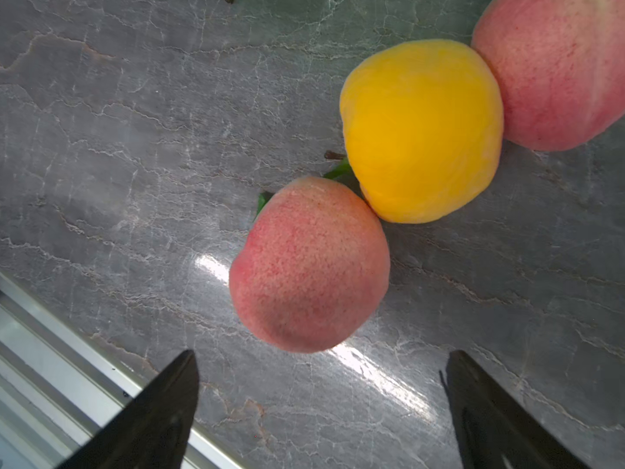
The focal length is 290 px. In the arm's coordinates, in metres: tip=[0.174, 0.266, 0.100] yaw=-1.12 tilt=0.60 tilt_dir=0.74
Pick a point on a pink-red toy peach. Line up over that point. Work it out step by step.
Pink-red toy peach: pixel (572, 32)
Where the gripper would land: (332, 338)
Offset right in the picture ~ 0.092 m
Offset up in the picture ~ 0.113 m
Picture right, in the arm's axes = (cos(yaw), sin(yaw)) = (cos(-1.12), sin(-1.12)) = (0.436, -0.900)
Picture up, in the arm's axes = (-sin(yaw), cos(yaw)) = (0.900, 0.436)
Move = offset right * picture right + offset up * picture up = 0.092 * (0.436, -0.900) + 0.113 * (0.900, 0.436) = (0.142, -0.034) m
New position = tip + move = (0.174, 0.266) + (0.142, -0.034) = (0.316, 0.232) m
Distance to move = sqrt(0.142**2 + (-0.034)**2) = 0.146 m
Lined up to begin with (within 0.02 m)? 0.146 >= 0.02, so no
